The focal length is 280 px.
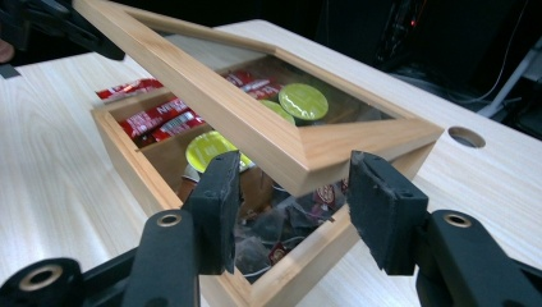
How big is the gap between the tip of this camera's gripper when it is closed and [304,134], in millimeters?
17

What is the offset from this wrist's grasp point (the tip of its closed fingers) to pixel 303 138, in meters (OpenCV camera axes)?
(0.004, -0.012, 0.000)

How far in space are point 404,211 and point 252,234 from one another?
0.529ft

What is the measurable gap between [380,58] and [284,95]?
5.730 feet

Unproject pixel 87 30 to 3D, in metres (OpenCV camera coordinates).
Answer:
(-0.136, -0.091, 0.205)

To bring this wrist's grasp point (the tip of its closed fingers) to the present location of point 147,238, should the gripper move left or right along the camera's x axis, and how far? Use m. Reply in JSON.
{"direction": "left", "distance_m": 0.035}

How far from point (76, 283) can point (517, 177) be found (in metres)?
0.45

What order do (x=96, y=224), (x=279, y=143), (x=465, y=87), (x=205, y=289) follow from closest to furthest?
(x=279, y=143), (x=205, y=289), (x=96, y=224), (x=465, y=87)

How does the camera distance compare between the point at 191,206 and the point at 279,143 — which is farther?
the point at 279,143

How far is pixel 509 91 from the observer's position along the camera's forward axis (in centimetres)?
161.5

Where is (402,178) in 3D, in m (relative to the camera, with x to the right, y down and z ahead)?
(0.037, 0.007, 0.079)

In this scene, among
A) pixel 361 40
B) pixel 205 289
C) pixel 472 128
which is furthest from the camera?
pixel 361 40

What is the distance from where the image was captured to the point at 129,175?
9.31 inches

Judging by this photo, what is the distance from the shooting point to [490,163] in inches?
14.16

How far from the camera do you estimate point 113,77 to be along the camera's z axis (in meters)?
0.44

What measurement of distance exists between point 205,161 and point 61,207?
0.537 ft

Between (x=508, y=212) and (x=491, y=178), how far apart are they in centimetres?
5.4

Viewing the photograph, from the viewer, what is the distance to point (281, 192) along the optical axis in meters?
0.24

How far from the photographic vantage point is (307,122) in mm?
265

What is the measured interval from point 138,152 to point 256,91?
136mm

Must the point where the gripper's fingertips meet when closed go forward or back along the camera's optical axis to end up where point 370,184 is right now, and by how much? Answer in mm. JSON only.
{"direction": "back", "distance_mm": 30}

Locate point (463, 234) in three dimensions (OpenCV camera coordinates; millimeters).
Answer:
(42, 18, 60)

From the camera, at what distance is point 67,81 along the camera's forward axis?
423mm

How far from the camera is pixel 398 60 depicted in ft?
6.31

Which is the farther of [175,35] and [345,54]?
[345,54]

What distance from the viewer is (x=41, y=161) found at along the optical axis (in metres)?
0.30

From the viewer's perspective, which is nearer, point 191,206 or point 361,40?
point 191,206
